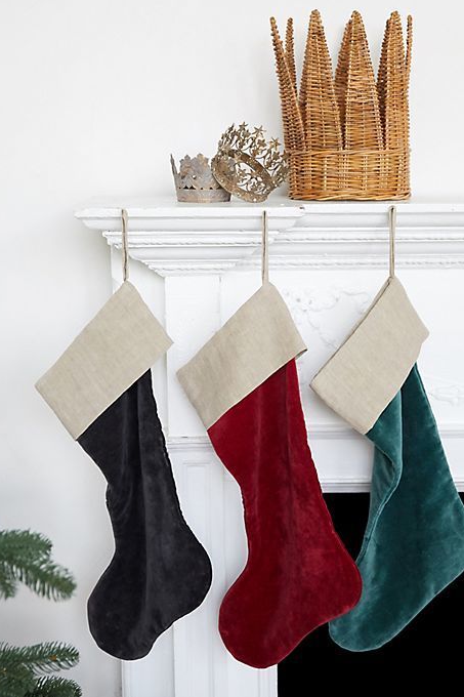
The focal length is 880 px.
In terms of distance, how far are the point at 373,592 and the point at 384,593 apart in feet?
0.05

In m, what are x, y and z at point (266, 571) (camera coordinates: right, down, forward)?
(0.05, 0.30, 1.20)

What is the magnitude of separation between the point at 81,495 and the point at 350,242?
2.00ft

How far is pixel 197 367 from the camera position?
118 cm

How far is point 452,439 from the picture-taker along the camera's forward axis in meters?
1.26

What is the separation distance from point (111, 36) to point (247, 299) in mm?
466

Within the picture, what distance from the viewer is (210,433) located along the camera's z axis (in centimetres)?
117

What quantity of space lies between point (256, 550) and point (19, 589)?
1.56ft

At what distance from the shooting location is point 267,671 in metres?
1.34

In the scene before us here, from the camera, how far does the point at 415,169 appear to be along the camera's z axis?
1.34 m

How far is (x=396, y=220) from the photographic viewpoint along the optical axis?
1136 mm

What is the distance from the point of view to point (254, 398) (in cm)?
117

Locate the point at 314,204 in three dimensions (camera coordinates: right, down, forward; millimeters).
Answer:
(108, -188, 1136)

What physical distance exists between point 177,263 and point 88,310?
0.26 metres

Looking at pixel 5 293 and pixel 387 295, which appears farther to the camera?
pixel 5 293

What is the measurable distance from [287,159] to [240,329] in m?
0.25

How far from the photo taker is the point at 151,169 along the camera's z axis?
1.35 m

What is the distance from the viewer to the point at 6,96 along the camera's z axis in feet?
4.40

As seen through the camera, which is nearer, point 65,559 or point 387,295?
point 387,295

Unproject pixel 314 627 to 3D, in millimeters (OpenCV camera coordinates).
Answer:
(112, 375, 1180)

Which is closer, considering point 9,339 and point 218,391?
point 218,391
